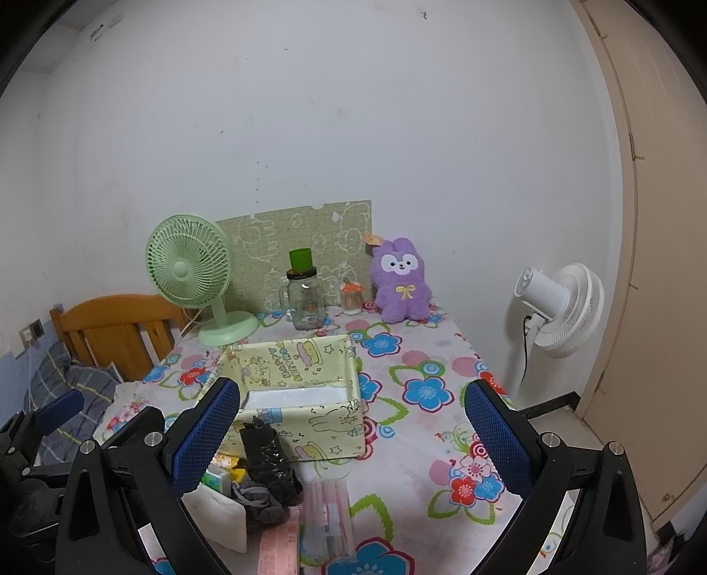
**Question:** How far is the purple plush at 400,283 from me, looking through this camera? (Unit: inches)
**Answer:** Maybe 25 in.

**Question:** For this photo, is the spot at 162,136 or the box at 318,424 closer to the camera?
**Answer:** The box at 318,424 is closest.

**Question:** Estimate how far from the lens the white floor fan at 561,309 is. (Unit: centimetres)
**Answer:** The depth is 59 cm.

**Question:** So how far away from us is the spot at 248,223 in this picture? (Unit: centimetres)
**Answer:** Estimated at 69 cm.

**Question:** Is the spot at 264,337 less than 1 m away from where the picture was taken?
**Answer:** yes

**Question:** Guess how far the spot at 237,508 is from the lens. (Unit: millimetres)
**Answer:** The depth is 181 mm.

